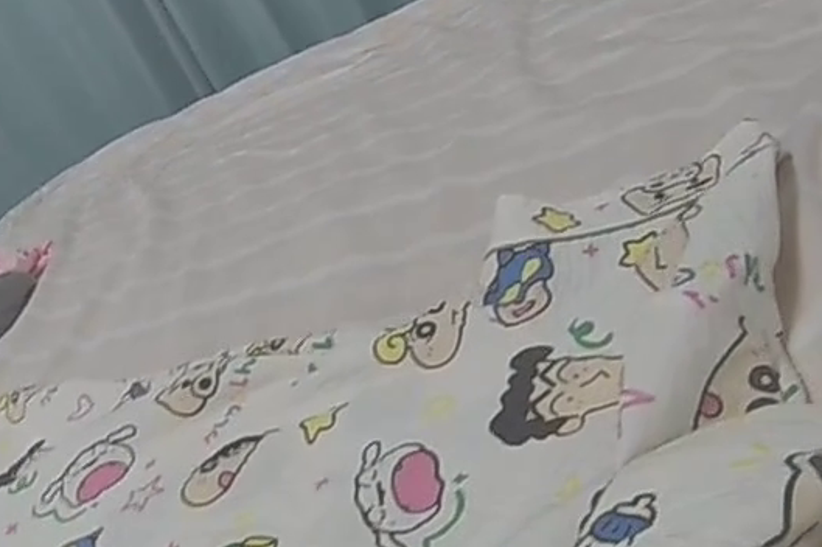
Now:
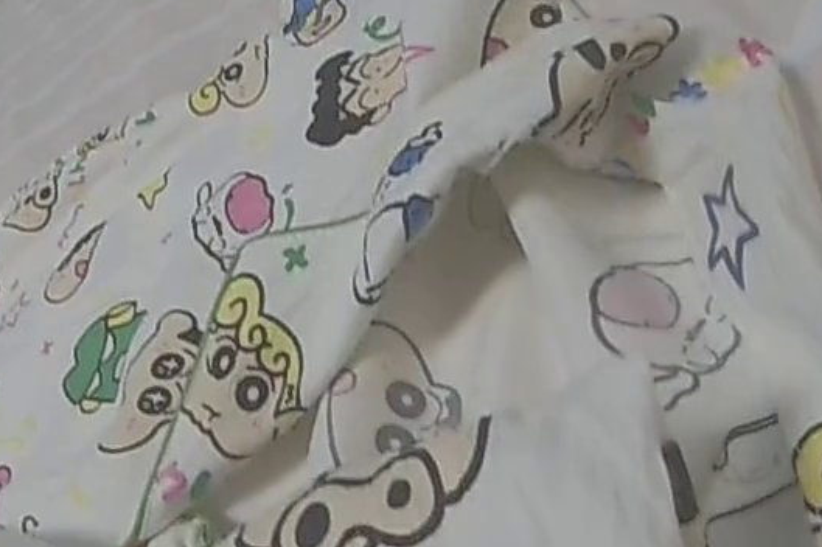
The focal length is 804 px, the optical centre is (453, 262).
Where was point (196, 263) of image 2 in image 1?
[351, 528]
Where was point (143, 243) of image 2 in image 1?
[297, 478]
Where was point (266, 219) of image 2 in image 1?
[432, 505]
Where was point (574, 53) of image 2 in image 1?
[810, 468]
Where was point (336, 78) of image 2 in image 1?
[531, 372]
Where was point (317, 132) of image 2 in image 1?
[502, 426]
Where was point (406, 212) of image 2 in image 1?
out of view
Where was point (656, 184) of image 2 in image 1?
out of view
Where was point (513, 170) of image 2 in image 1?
out of view
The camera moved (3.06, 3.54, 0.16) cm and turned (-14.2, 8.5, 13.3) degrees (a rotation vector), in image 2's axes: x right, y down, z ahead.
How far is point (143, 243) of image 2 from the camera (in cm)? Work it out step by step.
Same point in image 1: (297, 478)
Lens distortion: too large to triangulate
Depth by eye: about 33.2 cm
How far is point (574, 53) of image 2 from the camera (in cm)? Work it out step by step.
Same point in image 1: (810, 468)
Lens distortion: too large to triangulate
Depth by eye: about 18.9 cm
